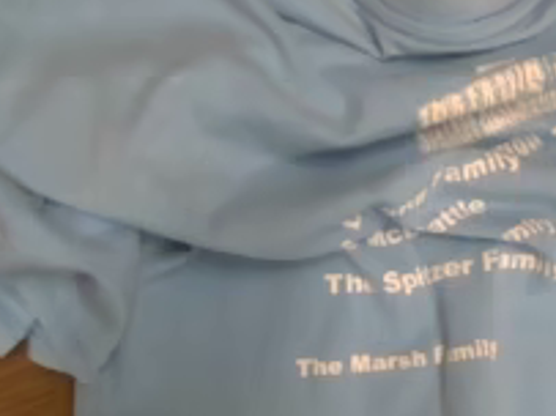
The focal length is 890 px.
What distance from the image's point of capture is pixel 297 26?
35.3 centimetres

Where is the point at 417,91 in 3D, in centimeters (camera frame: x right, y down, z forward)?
(5.5, -4.5, 34.3)

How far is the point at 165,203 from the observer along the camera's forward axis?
33.7 centimetres

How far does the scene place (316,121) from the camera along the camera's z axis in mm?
341

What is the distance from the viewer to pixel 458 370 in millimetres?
348

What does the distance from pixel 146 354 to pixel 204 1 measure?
5.51 inches

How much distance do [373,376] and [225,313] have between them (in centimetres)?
6.3

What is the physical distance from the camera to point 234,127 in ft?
1.12

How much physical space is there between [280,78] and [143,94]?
0.05 metres

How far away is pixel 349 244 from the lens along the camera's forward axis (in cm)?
35.7

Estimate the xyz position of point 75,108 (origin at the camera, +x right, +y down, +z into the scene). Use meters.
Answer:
(-0.073, -0.037, 0.339)

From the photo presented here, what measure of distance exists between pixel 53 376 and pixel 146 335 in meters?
0.04

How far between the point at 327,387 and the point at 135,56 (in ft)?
0.48

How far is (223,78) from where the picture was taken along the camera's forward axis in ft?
1.12

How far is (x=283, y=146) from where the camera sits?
0.34 metres

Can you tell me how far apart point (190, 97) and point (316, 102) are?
4.7cm

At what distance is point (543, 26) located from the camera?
350 millimetres

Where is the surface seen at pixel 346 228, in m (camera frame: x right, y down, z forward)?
(0.028, 0.008, 0.353)
